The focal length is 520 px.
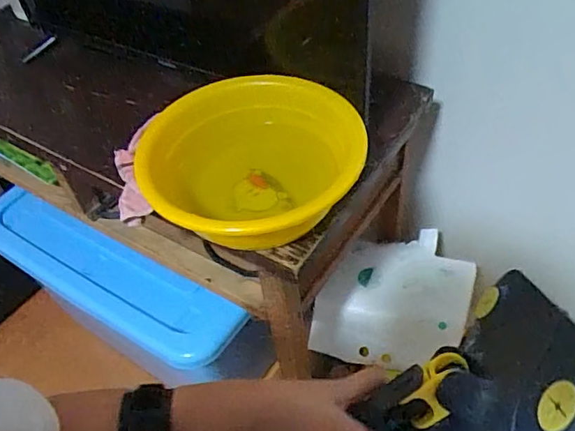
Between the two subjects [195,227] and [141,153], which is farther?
[141,153]

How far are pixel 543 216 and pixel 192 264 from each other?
0.791 meters

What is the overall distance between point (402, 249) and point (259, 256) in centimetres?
50.0

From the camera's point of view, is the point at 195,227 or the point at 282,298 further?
the point at 282,298

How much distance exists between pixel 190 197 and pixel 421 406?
429 mm

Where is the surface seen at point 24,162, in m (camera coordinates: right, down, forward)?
(-0.527, -0.105, 1.045)

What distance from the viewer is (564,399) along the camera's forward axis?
0.994 feet

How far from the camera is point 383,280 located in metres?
1.063

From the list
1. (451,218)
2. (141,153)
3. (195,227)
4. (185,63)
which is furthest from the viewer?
(451,218)

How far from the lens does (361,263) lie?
1.094m

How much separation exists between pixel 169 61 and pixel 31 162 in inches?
13.58

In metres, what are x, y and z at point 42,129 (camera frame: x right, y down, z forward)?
(-0.549, -0.194, 1.174)

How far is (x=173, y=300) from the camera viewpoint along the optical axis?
3.481 feet

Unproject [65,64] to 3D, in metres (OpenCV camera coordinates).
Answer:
(-0.476, -0.323, 1.119)

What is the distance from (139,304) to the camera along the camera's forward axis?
3.547 ft

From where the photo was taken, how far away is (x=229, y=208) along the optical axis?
0.705 m

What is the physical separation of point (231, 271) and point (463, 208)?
24.81 inches

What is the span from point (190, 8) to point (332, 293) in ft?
1.989

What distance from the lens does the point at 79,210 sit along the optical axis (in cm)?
96.2

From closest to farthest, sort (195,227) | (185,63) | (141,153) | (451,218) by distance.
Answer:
(195,227) < (141,153) < (185,63) < (451,218)

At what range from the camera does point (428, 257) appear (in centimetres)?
106.7

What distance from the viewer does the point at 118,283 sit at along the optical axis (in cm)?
111.7
